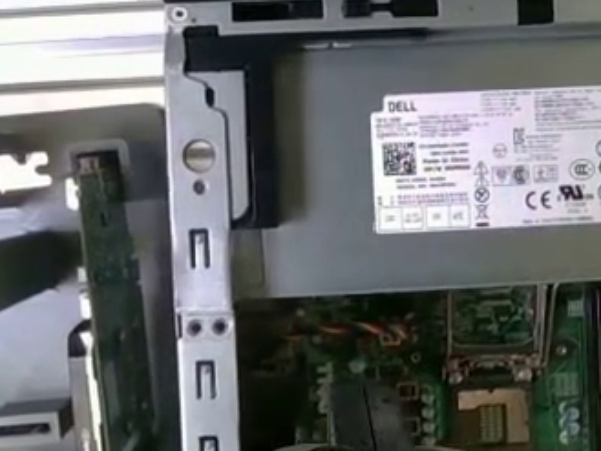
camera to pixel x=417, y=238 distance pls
approximately 8.8 in

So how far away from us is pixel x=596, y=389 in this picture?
approximately 14.5 in

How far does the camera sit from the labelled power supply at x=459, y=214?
approximately 8.8 in

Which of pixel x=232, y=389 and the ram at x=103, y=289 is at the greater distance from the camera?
the ram at x=103, y=289

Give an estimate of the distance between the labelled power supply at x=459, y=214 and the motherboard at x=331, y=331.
approximately 6.3 in

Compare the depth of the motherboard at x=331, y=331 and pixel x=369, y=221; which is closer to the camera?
pixel x=369, y=221

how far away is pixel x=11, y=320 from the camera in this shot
approximately 14.8 in

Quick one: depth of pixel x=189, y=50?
approximately 8.2 in

